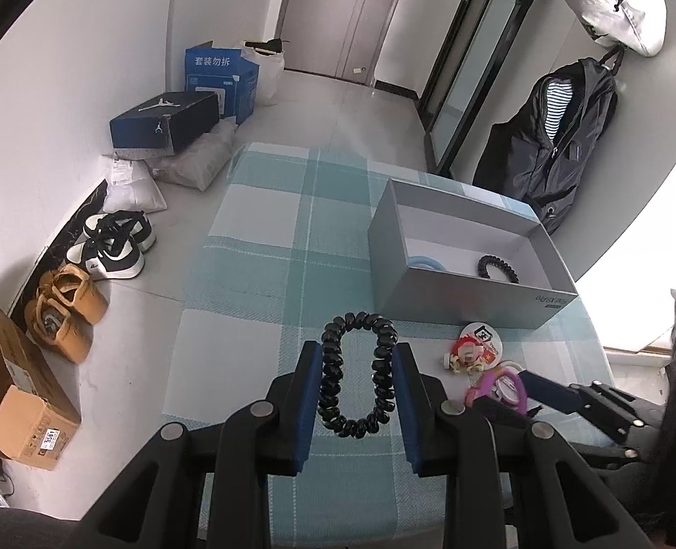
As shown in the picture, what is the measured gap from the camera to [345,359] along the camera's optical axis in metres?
0.201

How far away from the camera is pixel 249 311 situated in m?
0.205

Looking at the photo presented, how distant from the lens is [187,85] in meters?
1.017

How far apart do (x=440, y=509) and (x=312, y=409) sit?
144 millimetres

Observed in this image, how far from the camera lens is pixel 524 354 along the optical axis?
234 mm

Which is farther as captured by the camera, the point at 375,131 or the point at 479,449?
the point at 375,131

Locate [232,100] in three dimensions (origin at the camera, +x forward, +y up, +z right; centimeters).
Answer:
(108.2, 74.9, -46.3)

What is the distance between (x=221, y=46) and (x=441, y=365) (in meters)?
1.811

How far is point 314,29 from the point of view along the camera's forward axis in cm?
176.5

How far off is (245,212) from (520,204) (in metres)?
0.410

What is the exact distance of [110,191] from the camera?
2.360ft

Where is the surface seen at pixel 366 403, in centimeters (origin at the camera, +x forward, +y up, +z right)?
(18.4, -8.4, 1.8)

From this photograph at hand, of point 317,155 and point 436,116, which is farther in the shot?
point 436,116

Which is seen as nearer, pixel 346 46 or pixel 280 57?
pixel 280 57

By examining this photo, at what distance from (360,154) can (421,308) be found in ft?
3.932

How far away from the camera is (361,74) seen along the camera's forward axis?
2040 mm

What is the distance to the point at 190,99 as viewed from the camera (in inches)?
32.23

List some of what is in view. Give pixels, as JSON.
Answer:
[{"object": "black coil hair tie", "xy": [359, 377]}]
